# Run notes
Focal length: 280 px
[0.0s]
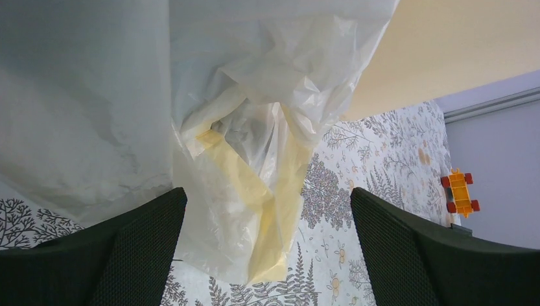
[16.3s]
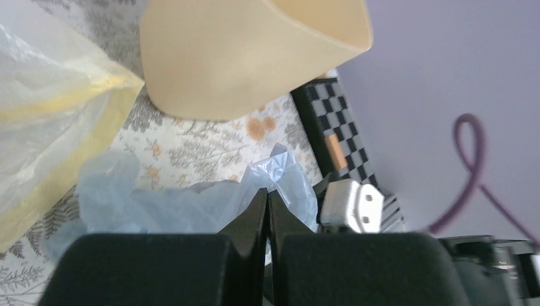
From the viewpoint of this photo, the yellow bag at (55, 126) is 319mm away.
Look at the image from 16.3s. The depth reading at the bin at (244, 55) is 279mm.
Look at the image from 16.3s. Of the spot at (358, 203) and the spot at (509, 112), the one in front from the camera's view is the spot at (358, 203).
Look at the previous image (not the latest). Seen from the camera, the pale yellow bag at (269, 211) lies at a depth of 230mm.
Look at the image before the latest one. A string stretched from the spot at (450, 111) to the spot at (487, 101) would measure 94mm.
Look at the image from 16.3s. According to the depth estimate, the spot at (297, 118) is 627mm from the camera.
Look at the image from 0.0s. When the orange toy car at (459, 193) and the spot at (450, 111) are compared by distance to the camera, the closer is the orange toy car at (459, 193).
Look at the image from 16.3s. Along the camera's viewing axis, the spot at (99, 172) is 330mm out.
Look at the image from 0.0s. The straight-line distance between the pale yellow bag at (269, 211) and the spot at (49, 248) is 172mm.
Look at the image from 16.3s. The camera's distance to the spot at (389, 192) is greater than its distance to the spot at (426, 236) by 794mm.
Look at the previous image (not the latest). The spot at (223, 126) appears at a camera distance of 222mm.
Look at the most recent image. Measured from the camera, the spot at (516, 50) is 580mm away.
